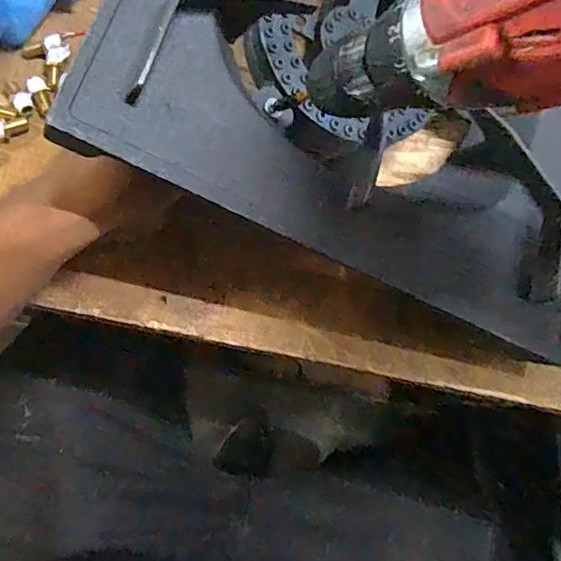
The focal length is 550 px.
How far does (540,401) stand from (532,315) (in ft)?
0.159

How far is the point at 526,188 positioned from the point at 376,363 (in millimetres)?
128

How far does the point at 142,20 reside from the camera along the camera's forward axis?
0.724 feet

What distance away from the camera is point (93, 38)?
0.208 m

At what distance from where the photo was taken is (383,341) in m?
0.346

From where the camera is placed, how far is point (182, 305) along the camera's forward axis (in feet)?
1.065

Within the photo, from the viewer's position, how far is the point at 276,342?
33.1 centimetres

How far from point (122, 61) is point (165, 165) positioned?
50 mm

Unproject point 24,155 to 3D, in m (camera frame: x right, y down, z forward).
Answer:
(-0.171, -0.083, 0.328)

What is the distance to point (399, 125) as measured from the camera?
0.338m

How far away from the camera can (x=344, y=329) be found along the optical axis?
1.123 feet

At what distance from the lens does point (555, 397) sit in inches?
13.93

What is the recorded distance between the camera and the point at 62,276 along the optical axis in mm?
315

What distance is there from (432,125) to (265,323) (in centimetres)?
18.5

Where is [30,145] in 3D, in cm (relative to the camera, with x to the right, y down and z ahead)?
(-16.7, -9.0, 32.9)

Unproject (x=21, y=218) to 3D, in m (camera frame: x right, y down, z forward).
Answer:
(-0.130, -0.031, 0.252)
